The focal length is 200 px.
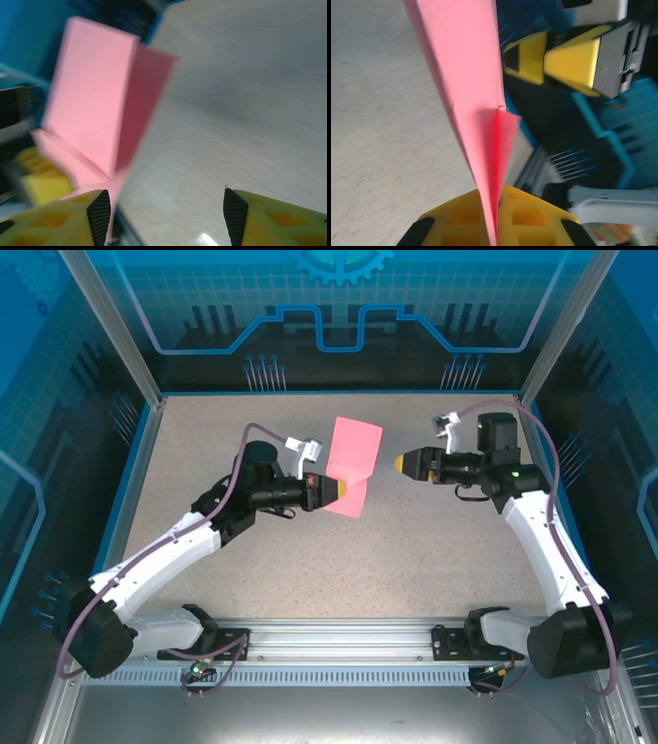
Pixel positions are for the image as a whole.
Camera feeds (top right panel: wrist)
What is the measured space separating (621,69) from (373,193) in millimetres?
348

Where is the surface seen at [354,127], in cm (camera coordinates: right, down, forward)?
(-22.1, 0.8, 31.1)

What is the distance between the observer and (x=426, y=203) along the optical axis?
1.134 feet

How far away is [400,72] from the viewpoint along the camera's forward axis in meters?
0.421

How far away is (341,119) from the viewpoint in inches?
11.92

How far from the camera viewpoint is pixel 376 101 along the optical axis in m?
0.354

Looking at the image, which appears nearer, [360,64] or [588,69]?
[588,69]

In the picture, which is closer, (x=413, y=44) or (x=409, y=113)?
(x=409, y=113)

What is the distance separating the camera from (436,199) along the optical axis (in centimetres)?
36.4

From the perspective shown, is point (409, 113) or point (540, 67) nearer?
point (540, 67)

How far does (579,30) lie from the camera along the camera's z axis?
0.645 feet

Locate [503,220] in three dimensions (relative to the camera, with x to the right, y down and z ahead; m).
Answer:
(0.003, 0.030, 0.061)

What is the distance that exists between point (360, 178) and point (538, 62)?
0.967ft

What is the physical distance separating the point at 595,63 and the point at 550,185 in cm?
37.0

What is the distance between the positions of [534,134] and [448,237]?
72.2cm

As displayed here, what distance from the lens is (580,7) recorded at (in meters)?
0.193

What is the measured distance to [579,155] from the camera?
2.336 feet
